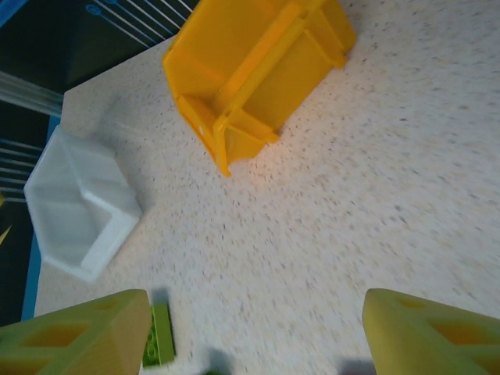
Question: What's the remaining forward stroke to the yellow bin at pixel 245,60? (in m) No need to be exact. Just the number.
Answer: 0.30

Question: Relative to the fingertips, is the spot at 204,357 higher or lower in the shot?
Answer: Lower

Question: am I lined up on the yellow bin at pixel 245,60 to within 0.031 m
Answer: No

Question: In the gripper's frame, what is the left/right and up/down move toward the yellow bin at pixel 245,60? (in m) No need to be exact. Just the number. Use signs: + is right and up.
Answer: -0.01, 0.05

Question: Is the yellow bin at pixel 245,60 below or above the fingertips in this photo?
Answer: Above

